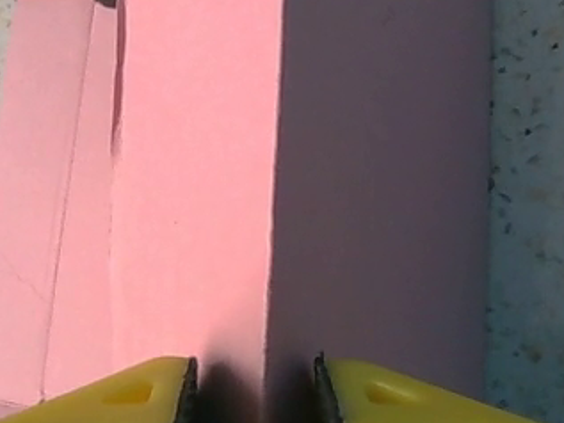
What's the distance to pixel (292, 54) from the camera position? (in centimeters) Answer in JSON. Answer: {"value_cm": 9.2}
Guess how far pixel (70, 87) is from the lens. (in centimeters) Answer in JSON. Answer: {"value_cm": 23.7}
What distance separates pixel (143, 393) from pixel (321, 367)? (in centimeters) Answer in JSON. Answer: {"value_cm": 2.2}
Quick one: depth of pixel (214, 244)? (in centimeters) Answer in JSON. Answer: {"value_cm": 9.3}
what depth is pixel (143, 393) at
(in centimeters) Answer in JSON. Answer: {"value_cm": 8.2}
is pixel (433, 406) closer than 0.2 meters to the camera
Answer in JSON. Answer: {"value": true}
